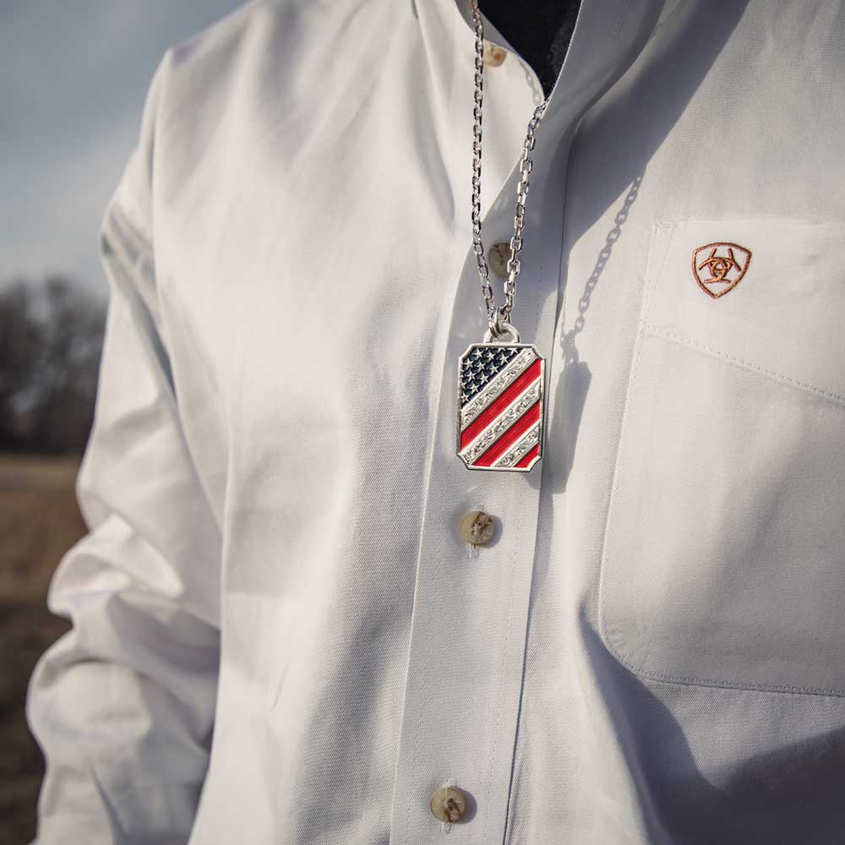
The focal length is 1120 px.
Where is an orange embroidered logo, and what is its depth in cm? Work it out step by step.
Pixel: (720, 267)
Opposite edges: (696, 280), (750, 250)
Size in pixels = sqrt((750 - 696)^2 + (280 - 250)^2) = 62 px
Real size ≈ 1.9 cm
Distance = focal length * real size / size in pixels = 1120 * 1.9 / 62 = 34.3 cm
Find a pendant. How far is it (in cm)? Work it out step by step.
Pixel: (501, 404)
Opposite edges: (499, 468), (504, 323)
Size in pixels = sqrt((504 - 499)^2 + (468 - 323)^2) = 145 px
Real size ≈ 4.4 cm
Distance = focal length * real size / size in pixels = 1120 * 4.4 / 145 = 34.0 cm
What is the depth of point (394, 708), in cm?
35.7
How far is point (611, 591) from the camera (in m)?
0.335
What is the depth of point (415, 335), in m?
0.358
